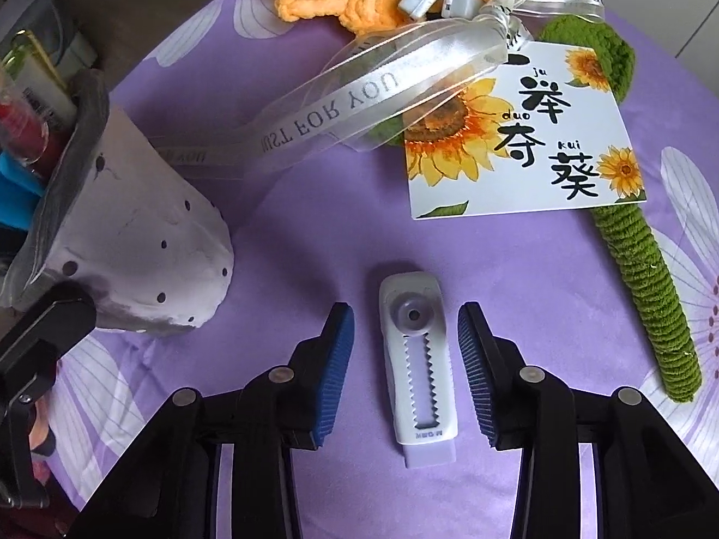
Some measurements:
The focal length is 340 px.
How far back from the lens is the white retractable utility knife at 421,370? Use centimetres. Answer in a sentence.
The distance from the camera to the white retractable utility knife at 421,370 is 11.8 centimetres.
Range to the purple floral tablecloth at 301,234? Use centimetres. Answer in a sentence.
The depth of the purple floral tablecloth at 301,234 is 14.4 centimetres.
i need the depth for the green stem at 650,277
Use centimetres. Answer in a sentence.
Relative to the camera, the green stem at 650,277 sits at a depth of 12.4 centimetres.
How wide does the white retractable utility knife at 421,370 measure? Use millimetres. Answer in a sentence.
The estimated width of the white retractable utility knife at 421,370 is 24 millimetres.
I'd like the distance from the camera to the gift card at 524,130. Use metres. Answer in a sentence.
The gift card at 524,130 appears at a camera distance of 0.134 metres.
